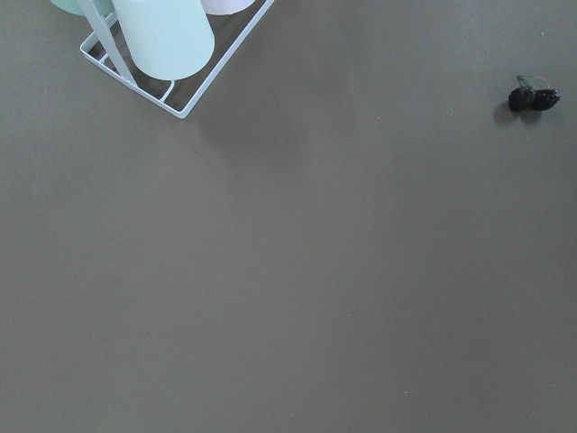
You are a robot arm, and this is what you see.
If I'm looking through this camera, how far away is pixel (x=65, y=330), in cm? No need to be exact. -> About 40 cm.
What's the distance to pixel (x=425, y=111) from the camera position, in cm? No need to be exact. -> Maybe 47 cm.
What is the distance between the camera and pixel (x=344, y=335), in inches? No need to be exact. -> About 16 in.
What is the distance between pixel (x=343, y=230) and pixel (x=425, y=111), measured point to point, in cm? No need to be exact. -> It's about 17 cm.
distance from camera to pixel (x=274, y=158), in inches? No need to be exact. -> Its depth is about 18 in.
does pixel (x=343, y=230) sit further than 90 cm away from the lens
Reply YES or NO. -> NO
